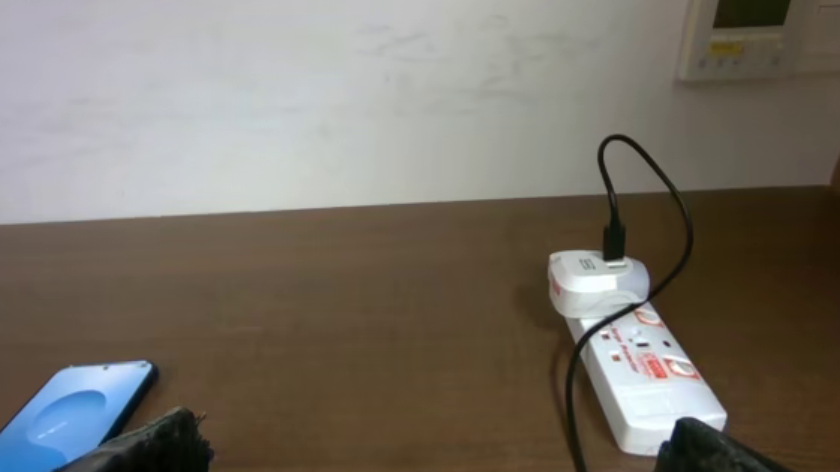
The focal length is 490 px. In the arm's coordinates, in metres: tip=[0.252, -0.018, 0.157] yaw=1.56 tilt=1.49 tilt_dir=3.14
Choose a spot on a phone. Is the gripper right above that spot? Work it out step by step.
Phone: at (80, 408)
Going straight down, the gripper lands: below the picture
Offset right in the picture: about -0.249 m
Offset up in the picture: about 0.165 m
Picture right, in the arm's axes = (cos(yaw), sin(yaw)) = (cos(1.56), sin(1.56)) = (0.011, 1.000)
Picture up, in the arm's axes = (-sin(yaw), cos(yaw)) = (-1.000, 0.011)
Move = offset right * picture right + offset up * picture up = -0.249 * (0.011, 1.000) + 0.165 * (-1.000, 0.011) = (-0.168, -0.247) m
Target = tip + move = (0.252, -0.018) + (-0.168, -0.247) = (0.084, -0.265) m
Distance to move = sqrt((-0.168)^2 + (-0.247)^2) = 0.299 m
Lined up (within 0.02 m)? 0.299 >= 0.02, so no
